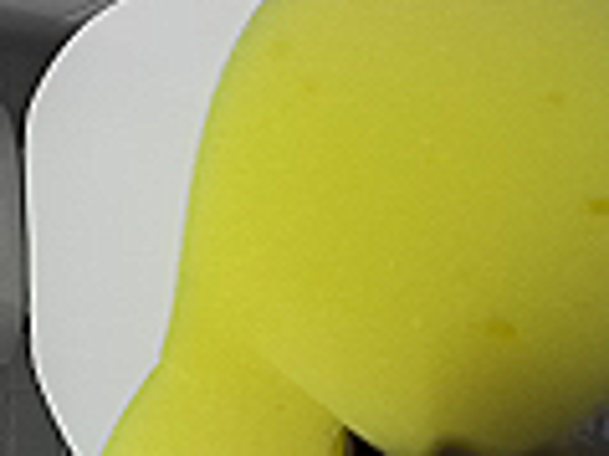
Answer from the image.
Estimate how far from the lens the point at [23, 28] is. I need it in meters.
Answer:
It's roughly 0.569 meters from the lens.
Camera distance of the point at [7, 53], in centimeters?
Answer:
Roughly 62.9 centimeters.
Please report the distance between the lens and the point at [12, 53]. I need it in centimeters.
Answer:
Estimated at 63.5 centimeters.
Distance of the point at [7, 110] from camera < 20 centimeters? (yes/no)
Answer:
no
